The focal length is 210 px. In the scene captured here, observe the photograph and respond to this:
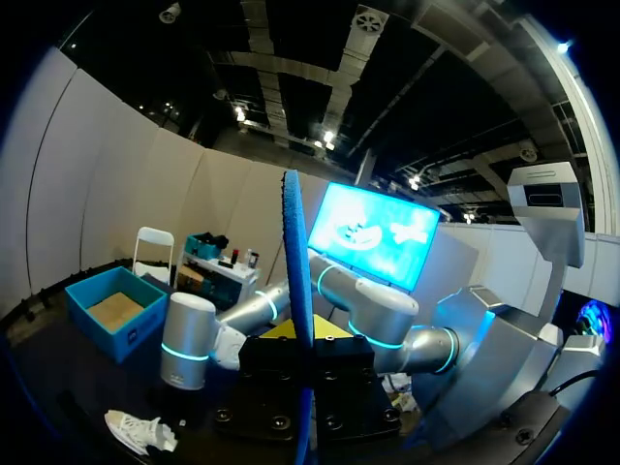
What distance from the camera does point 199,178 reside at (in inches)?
97.49

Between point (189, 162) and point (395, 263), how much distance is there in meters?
2.76

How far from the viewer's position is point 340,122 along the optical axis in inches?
185.72

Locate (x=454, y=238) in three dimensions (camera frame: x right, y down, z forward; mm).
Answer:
(1841, 19, 2102)

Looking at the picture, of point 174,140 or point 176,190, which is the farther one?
point 176,190

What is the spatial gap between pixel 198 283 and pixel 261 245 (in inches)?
34.18

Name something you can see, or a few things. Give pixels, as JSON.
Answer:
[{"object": "shoe", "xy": [137, 432]}, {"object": "insole", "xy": [295, 320]}]

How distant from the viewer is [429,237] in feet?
4.41

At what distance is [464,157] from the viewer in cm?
375.9

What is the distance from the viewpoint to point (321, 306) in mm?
2220

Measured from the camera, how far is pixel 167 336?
27.7 cm

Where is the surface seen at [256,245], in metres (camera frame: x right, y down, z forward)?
(-0.616, 0.098, 2.369)

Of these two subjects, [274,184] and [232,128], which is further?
[232,128]

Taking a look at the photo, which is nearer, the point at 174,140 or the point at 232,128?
the point at 174,140

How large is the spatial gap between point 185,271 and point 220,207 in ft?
3.30

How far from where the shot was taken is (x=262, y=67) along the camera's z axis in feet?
10.96

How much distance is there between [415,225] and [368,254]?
0.45 m

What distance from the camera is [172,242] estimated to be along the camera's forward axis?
6.182 feet
